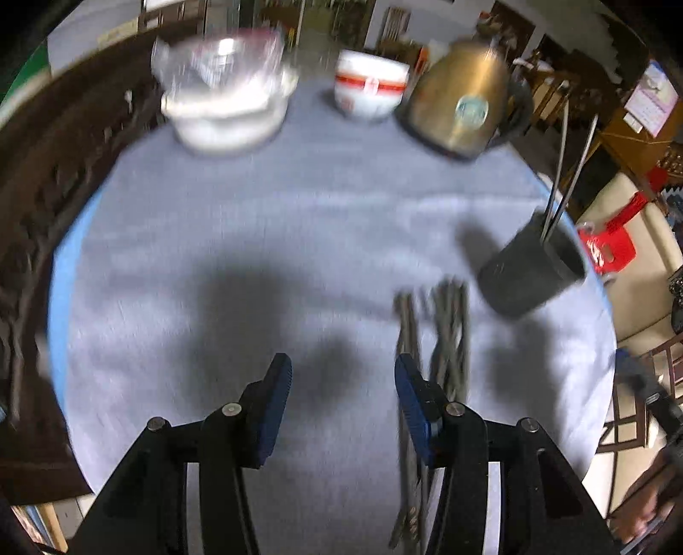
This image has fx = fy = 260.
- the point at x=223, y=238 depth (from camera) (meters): 0.23
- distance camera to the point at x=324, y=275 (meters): 0.23
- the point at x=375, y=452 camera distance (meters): 0.17
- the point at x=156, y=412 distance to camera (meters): 0.15
